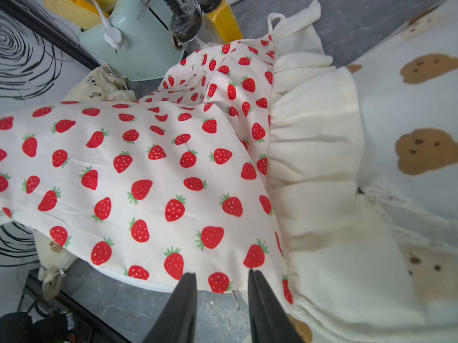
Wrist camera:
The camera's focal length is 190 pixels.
How far is the strawberry pillowcase from the end effector fingertips?
~122 mm
